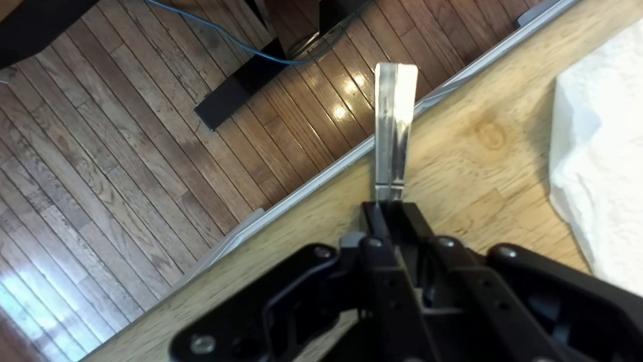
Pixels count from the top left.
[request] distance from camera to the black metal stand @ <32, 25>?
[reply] around 256 millimetres
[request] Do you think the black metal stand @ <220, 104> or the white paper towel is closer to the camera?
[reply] the white paper towel
